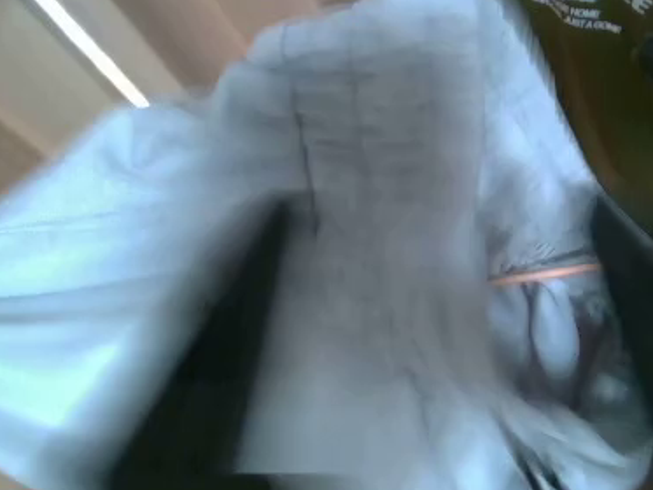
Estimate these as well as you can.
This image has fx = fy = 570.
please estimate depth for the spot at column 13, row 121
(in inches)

22.0 in

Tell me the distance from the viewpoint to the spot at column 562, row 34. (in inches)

19.8 in

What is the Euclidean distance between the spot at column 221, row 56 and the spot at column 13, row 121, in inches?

7.9 in

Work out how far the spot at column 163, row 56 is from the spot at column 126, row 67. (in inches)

1.2 in

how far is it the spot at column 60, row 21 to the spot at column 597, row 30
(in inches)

17.3 in

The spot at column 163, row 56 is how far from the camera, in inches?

19.9 in

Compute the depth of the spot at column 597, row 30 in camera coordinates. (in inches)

18.6 in

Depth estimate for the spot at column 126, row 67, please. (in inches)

19.7 in

